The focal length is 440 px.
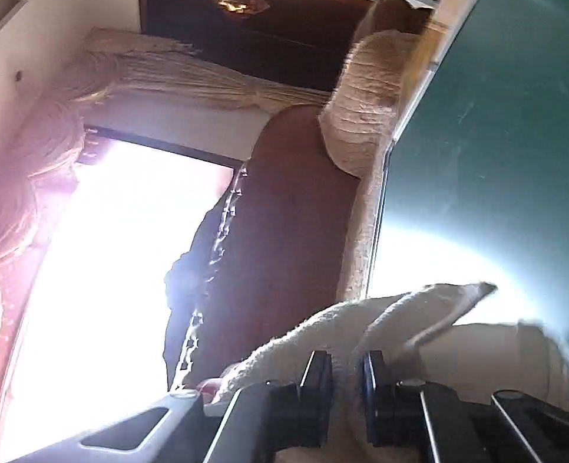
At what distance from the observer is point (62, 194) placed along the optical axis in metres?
2.673

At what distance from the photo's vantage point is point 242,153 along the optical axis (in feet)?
8.573

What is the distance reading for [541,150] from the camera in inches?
9.27

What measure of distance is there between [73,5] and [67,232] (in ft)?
5.069

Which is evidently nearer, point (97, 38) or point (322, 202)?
point (322, 202)

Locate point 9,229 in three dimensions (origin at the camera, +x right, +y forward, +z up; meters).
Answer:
(-1.628, 2.204, 0.051)

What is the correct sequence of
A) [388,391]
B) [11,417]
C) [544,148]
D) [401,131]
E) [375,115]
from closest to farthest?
[388,391] → [544,148] → [401,131] → [375,115] → [11,417]

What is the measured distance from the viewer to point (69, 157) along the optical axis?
2.428 meters

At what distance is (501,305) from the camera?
23.8cm

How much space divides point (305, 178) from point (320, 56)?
4.759 feet

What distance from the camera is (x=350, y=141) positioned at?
5.165 ft

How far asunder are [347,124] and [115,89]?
69.89 inches

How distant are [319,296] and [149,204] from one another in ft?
5.100

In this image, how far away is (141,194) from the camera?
2.741 m

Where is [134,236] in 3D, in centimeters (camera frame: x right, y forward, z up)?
(-95.8, 267.8, -1.9)

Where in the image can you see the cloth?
(392, 315)

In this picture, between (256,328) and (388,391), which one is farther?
(256,328)

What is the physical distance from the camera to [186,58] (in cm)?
270.5
